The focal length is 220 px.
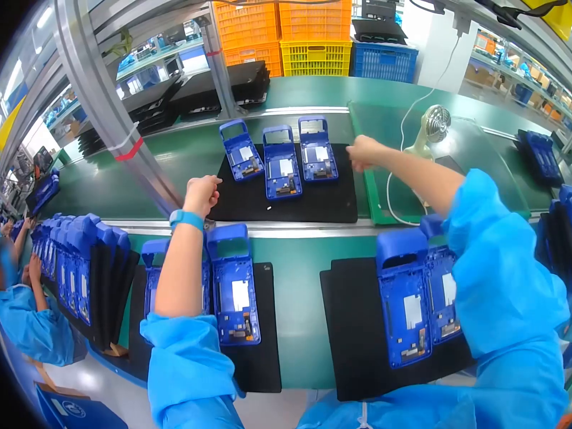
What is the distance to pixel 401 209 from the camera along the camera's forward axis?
437 mm

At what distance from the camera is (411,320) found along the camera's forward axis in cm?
27.8

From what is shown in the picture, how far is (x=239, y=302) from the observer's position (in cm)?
37.3

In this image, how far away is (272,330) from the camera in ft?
1.13

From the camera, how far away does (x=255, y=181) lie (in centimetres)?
52.1

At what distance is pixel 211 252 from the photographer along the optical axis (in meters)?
0.42

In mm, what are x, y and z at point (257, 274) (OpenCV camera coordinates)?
(-55, 111, 399)

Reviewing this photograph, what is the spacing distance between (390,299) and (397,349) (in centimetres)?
8.7

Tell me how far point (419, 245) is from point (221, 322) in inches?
14.02

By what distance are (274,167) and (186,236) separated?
305mm

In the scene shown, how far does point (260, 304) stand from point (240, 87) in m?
0.70

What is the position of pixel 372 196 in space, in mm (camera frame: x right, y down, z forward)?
(192, -40, 464)

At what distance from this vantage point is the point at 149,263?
0.42 meters

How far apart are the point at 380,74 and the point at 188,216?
1637 mm

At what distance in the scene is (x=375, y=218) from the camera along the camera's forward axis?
1.427ft

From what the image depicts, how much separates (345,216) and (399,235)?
0.17 meters

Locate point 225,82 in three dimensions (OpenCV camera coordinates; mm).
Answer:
(-204, -418, 595)

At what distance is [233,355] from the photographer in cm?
32.3
